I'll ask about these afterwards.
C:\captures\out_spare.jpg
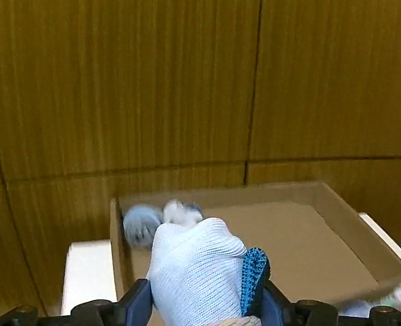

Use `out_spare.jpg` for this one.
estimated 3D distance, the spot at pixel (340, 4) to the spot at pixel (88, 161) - 39.4 centimetres
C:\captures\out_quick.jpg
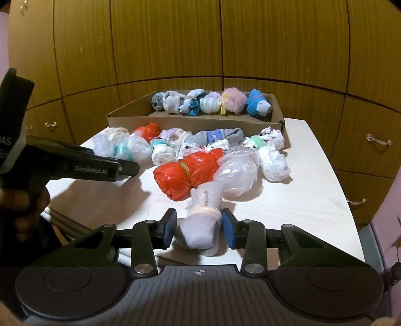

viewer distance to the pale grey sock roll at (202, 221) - 11.9 centimetres
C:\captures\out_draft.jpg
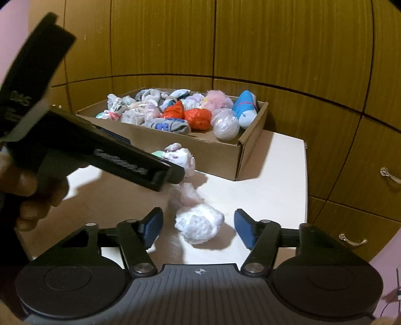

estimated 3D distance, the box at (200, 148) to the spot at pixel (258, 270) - 16.1 centimetres
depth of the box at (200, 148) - 20.4 centimetres
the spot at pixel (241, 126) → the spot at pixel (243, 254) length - 21.3 centimetres
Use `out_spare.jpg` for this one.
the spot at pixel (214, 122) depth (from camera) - 43.7 centimetres
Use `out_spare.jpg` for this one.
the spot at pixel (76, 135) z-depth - 40.2 centimetres
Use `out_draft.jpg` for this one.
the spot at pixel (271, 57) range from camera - 28.6 centimetres
